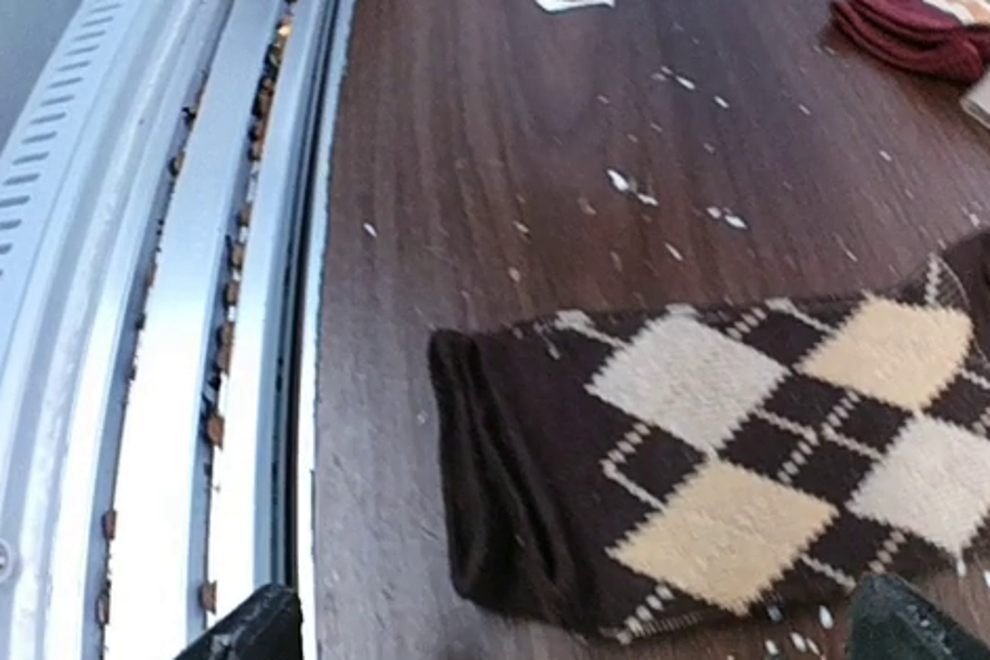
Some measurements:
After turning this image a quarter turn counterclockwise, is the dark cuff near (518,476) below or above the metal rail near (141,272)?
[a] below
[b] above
[b]

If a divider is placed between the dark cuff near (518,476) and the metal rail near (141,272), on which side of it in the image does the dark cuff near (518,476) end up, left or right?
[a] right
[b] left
[a]

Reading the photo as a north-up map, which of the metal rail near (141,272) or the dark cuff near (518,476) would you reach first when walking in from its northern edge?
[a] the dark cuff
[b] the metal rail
[b]

